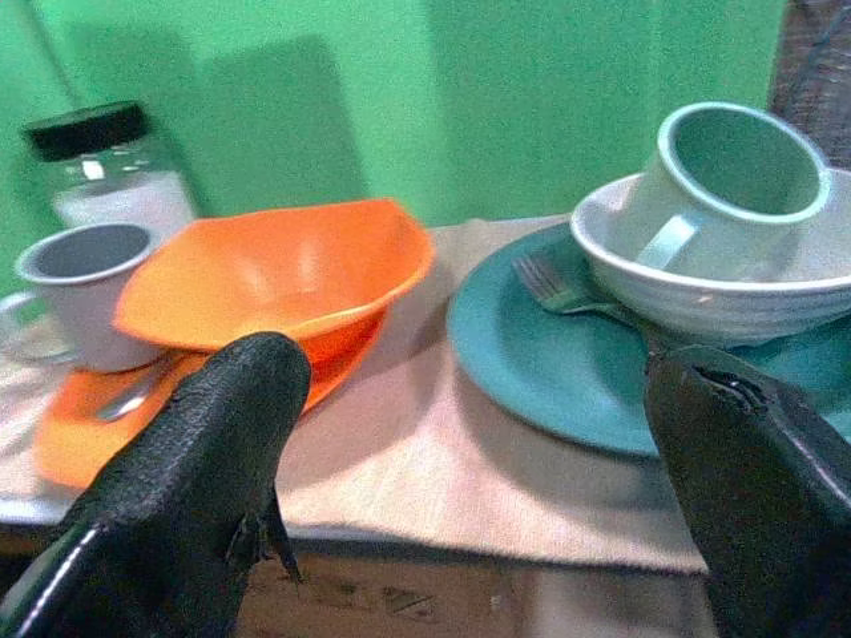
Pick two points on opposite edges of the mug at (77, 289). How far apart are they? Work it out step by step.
Real size ≈ 9.2 cm
Edge pixels: (72, 228), (84, 366)
Size in the image = sqrt((84 - 72)^2 + (366 - 228)^2) = 139 px
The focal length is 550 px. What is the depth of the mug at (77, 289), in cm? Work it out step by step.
Depth = focal length * real size / size in the image = 550 * 9.2 / 139 = 36.4 cm
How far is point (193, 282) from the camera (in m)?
0.340
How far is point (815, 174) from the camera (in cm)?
24.6
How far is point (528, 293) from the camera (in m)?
0.328
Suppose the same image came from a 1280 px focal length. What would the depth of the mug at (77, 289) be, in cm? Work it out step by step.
Depth = focal length * real size / size in the image = 1280 * 9.2 / 139 = 84.7 cm
